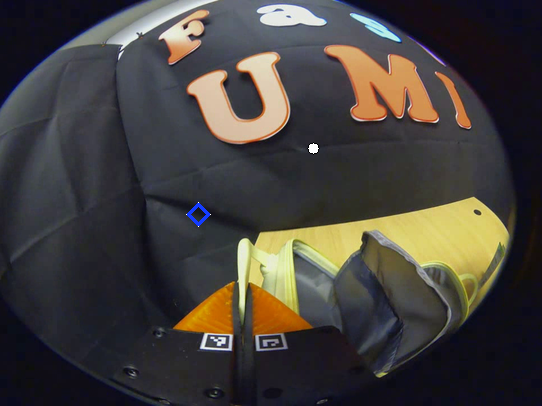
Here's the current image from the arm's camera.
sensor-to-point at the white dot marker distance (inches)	18.7
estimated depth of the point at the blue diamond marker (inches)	23.6
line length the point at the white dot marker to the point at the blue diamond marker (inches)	17.9
